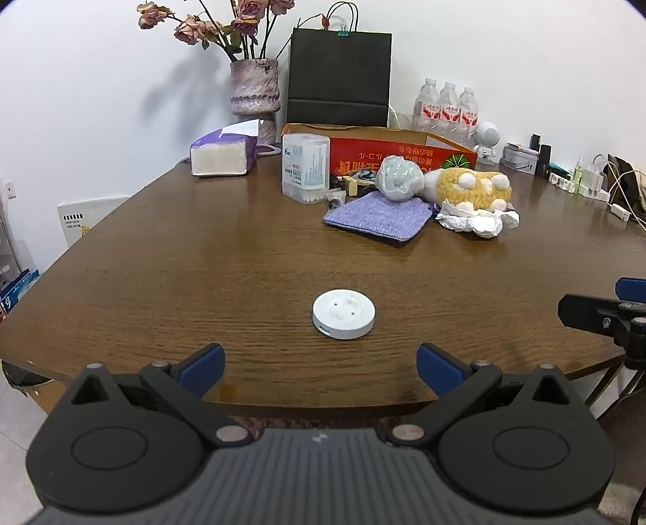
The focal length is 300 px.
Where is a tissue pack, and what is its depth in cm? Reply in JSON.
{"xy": [224, 153], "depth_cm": 46.6}
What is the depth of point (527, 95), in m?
0.704
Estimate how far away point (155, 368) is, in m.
0.086
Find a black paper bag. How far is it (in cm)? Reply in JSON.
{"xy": [339, 79], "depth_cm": 64.4}
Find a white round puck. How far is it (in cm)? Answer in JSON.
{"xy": [343, 314], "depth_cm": 19.2}
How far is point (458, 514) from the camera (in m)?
0.034
